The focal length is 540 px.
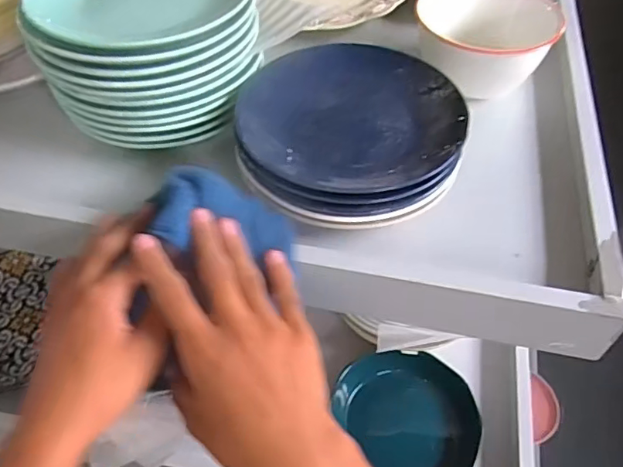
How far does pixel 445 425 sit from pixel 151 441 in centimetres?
33.7

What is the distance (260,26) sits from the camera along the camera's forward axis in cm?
48.4

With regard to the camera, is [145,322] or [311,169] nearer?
[145,322]

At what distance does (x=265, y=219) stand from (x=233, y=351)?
4.36 inches

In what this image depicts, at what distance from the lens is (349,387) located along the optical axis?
0.65 meters

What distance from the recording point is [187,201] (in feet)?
1.25

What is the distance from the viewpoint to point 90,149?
0.71 meters

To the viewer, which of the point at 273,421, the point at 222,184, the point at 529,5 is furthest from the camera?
the point at 529,5

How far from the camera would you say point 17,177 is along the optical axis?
70.3 centimetres

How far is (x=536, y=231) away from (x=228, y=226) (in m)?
0.25

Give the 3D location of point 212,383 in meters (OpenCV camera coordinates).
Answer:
(-0.058, 0.088, 0.315)

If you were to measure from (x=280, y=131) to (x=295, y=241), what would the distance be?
0.10 meters

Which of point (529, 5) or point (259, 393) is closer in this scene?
point (259, 393)

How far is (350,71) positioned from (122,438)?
0.42 meters

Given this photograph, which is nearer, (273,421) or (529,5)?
(273,421)

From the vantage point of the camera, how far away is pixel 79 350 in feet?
1.06

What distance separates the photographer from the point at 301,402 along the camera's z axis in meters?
0.31

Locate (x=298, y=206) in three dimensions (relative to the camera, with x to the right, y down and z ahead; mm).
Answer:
(-10, -21, 403)

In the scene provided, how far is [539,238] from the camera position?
435 millimetres

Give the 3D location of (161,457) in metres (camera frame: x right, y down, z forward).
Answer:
(-0.145, 0.216, 0.516)

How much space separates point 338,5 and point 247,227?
0.41 m

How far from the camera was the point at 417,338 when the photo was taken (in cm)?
56.0

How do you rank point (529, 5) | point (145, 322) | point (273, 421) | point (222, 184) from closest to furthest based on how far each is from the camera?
point (273, 421)
point (145, 322)
point (222, 184)
point (529, 5)
